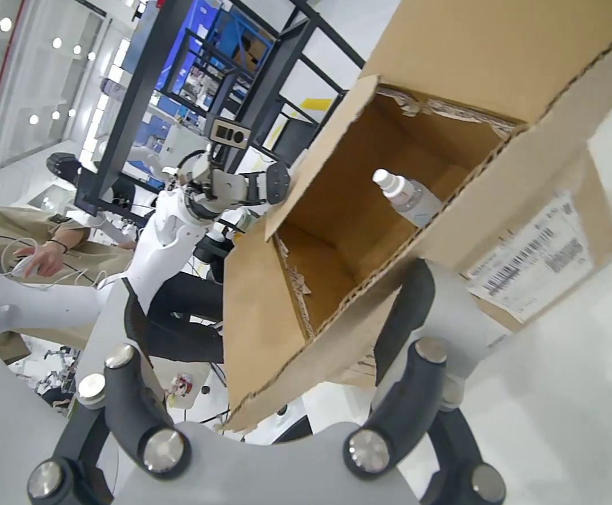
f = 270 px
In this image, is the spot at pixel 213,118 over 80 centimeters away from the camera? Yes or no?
No.

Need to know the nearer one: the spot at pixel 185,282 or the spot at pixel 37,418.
The spot at pixel 37,418.

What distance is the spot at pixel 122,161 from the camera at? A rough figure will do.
86 centimeters.

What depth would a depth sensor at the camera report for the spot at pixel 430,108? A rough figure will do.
27 centimeters.

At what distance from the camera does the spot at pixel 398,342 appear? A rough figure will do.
8 centimeters.

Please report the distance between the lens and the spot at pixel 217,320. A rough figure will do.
115 centimeters.

